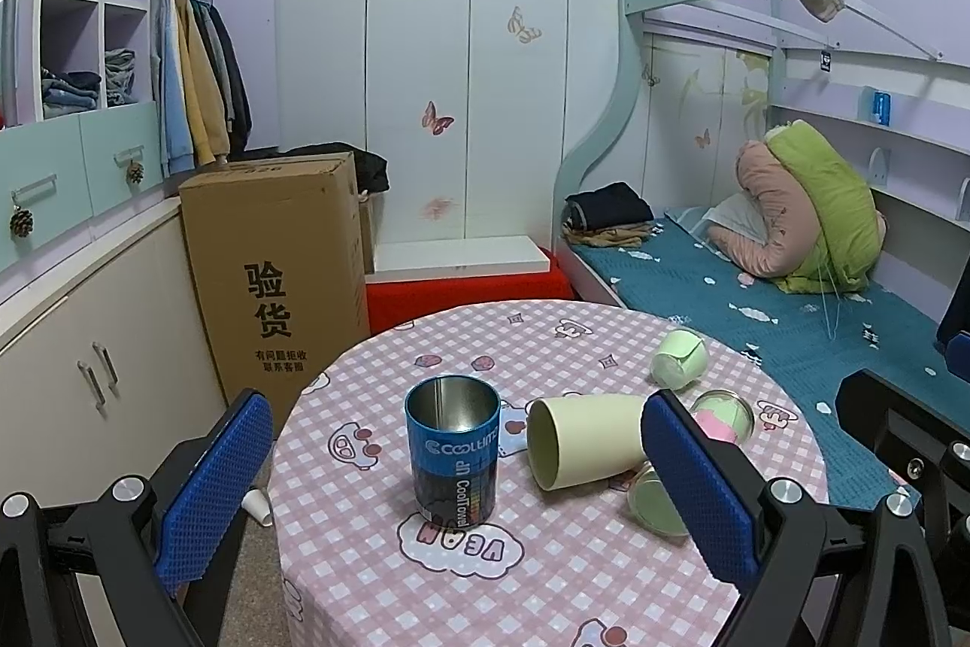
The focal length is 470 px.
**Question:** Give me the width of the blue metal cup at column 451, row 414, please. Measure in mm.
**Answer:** The real-world width of the blue metal cup at column 451, row 414 is close to 60 mm.

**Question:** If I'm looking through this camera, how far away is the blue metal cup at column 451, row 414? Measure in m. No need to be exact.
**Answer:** Relative to the camera, the blue metal cup at column 451, row 414 sits at a depth of 0.32 m.

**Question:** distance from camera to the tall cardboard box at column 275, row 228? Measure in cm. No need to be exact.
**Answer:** The distance from the camera to the tall cardboard box at column 275, row 228 is 110 cm.

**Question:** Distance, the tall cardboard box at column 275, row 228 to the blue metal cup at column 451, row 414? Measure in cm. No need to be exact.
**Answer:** The straight-line distance between the tall cardboard box at column 275, row 228 and the blue metal cup at column 451, row 414 is 92 cm.

